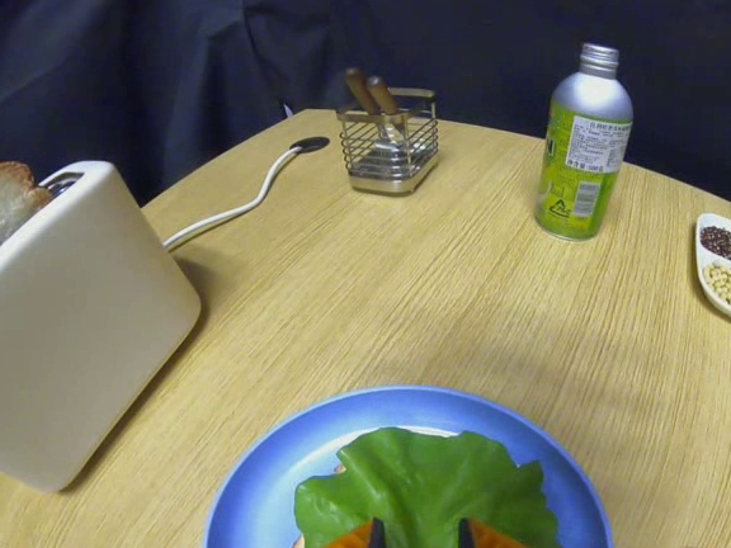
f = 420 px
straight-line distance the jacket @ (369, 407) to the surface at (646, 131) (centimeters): Not in view
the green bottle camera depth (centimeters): 26.4
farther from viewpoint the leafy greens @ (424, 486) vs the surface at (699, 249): surface at (699, 249)
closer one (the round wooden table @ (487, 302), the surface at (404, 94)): round wooden table @ (487, 302)
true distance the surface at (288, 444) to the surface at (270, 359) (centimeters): 9.4
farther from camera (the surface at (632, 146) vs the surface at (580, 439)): surface at (632, 146)
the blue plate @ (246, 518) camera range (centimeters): 18.1
